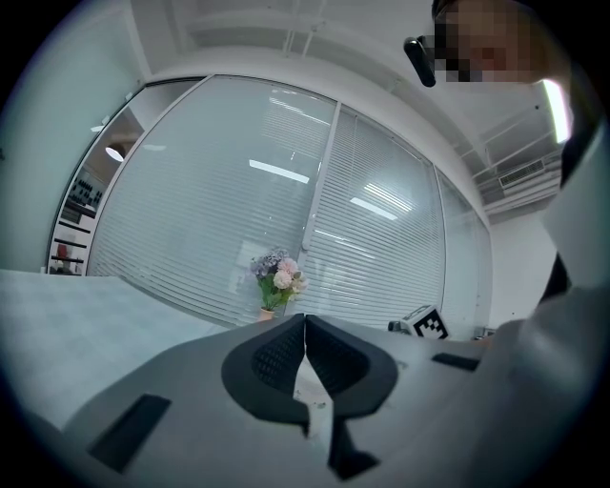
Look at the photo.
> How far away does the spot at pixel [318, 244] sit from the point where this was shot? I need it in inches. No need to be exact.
25
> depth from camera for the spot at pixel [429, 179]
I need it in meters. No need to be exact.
1.03
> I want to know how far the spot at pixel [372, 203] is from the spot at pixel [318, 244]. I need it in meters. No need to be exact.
0.42
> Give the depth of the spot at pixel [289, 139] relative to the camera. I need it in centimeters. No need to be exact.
68
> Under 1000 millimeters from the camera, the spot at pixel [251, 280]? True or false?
True
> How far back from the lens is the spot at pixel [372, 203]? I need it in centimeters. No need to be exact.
76
